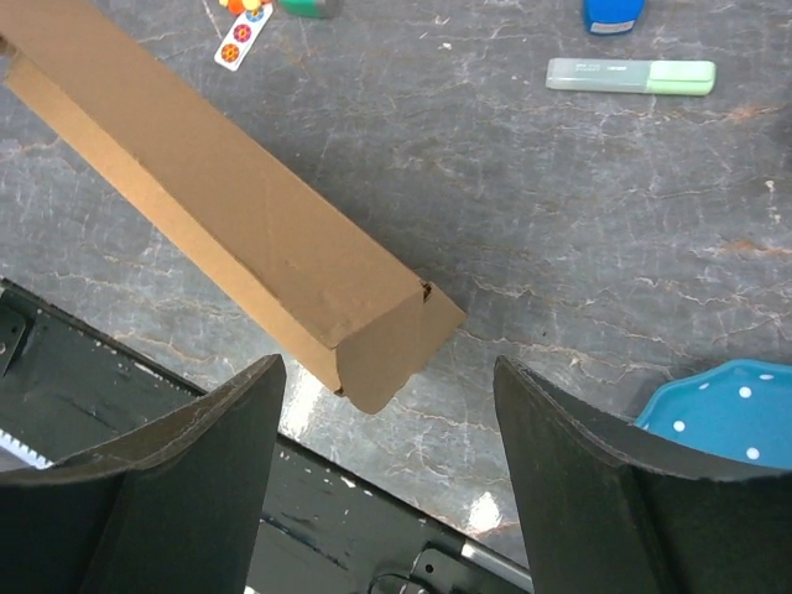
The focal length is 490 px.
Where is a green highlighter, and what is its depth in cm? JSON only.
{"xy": [652, 77], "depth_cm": 35.2}
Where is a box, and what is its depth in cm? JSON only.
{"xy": [319, 285], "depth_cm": 17.8}
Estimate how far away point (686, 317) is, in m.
0.344
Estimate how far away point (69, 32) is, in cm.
23.2
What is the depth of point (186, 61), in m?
0.456
